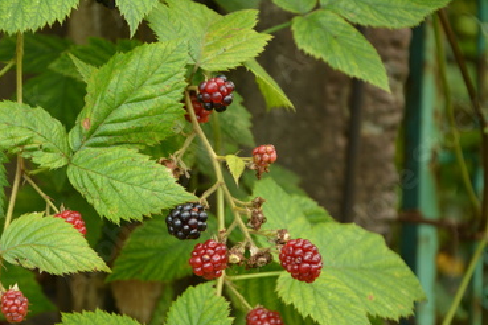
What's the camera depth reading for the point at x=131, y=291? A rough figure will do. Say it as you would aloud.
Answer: sixty-seven centimetres
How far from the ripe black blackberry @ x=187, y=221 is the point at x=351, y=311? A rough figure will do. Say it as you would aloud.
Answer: ten centimetres
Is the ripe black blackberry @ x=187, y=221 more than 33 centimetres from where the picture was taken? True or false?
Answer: true
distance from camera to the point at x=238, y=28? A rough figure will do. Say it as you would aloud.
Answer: fifty centimetres
